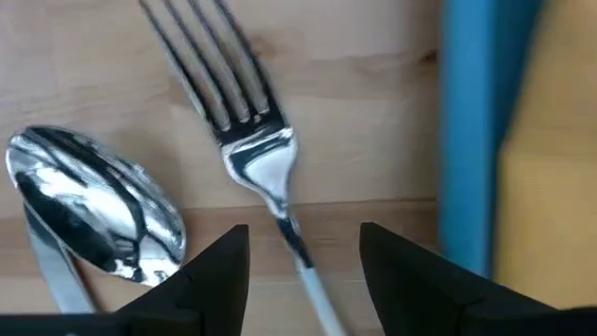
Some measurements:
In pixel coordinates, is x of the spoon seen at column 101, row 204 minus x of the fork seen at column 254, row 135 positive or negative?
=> negative
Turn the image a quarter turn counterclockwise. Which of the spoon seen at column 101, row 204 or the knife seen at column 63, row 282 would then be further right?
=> the knife
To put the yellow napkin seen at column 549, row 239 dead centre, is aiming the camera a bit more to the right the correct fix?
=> yes
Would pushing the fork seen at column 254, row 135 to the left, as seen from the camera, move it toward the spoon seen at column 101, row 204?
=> yes
